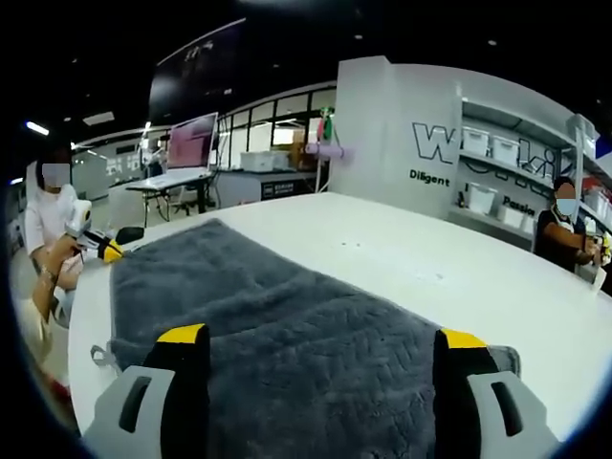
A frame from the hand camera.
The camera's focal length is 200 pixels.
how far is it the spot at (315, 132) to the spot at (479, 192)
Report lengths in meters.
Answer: approx. 3.08 meters
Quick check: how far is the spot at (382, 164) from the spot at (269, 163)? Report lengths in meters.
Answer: approx. 1.45 meters
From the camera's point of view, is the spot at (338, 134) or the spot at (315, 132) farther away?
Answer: the spot at (315, 132)
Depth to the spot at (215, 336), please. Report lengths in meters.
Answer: approx. 0.19 meters
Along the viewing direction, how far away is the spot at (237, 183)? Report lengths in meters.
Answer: approx. 2.42 meters
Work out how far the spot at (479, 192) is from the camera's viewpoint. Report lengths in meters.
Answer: approx. 1.50 meters
